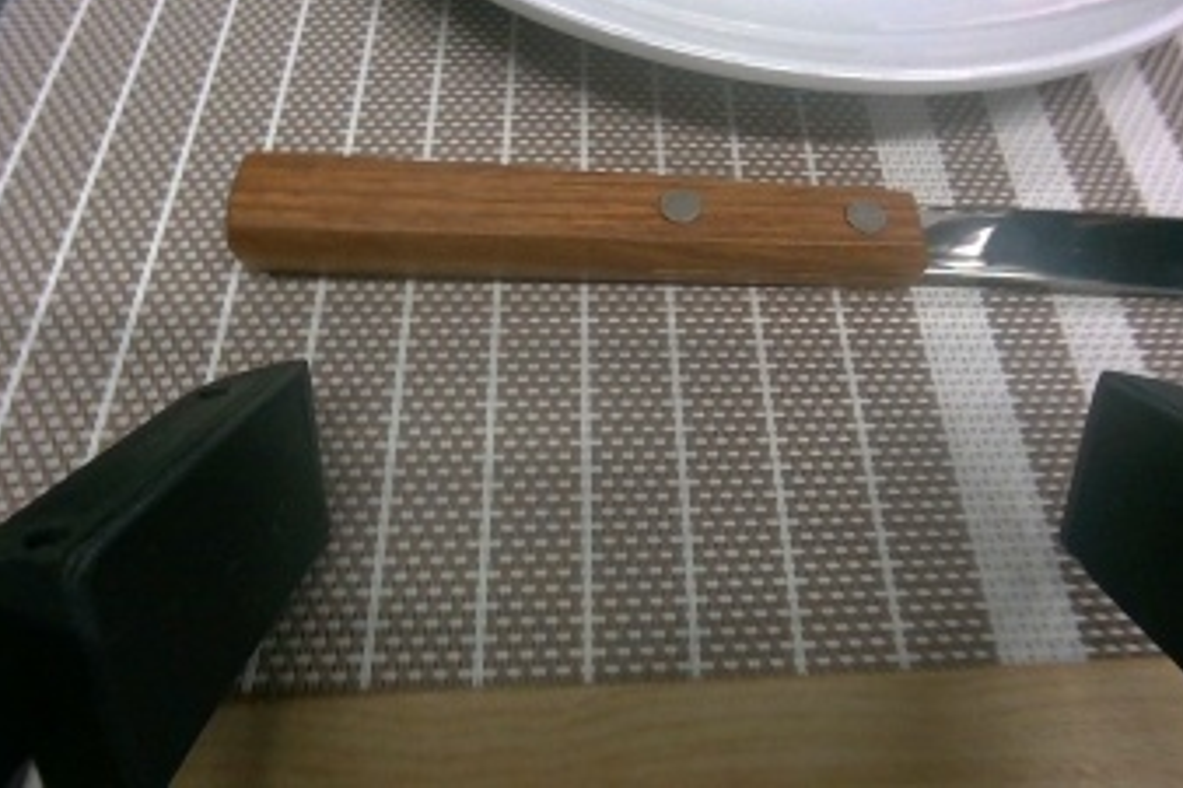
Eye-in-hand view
Query: Which is at less depth: the placemat at x=677, y=481 or the plate at x=827, y=19?
Result: The placemat
Query: Would you mind estimating how wide the wooden handle at x=330, y=215 is in m?
Result: 0.015 metres
Query: What's the real length of the wooden handle at x=330, y=215, longest dimension in m?
Result: 0.097 metres
Query: What is the direct line distance between the wooden handle at x=330, y=215 and the plate at x=827, y=19 in m?
Result: 0.098 metres
